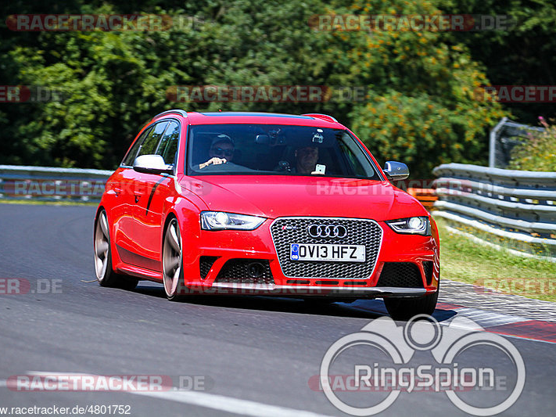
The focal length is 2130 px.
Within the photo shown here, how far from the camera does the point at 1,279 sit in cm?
2035

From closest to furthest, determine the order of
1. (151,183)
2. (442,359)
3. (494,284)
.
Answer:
(442,359)
(151,183)
(494,284)

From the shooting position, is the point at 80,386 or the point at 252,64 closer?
the point at 80,386

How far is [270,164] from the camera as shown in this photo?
18562 mm

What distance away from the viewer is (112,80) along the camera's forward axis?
69909mm

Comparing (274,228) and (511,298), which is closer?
(274,228)

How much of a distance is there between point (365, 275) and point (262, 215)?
0.94 metres

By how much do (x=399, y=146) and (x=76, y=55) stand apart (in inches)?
521

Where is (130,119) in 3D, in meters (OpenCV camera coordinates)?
(-4.93, -2.99, 71.29)

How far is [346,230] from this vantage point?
53.5ft

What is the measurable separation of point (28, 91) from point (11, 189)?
9.17m

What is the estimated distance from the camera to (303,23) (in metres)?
66.7

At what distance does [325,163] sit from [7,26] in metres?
51.2

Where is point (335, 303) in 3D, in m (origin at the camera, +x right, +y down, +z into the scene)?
(0.52, 0.87, 19.47)

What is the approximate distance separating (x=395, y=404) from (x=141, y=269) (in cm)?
839

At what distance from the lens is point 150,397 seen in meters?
10.7

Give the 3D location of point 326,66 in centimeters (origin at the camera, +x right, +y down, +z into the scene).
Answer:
(150, -440, 6582)

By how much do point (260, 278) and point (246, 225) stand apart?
0.42m

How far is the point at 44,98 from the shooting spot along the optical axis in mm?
66712

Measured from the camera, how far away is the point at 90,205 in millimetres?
55787

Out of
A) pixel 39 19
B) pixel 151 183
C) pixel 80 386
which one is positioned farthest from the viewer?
pixel 39 19

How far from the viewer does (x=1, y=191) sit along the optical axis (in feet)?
188
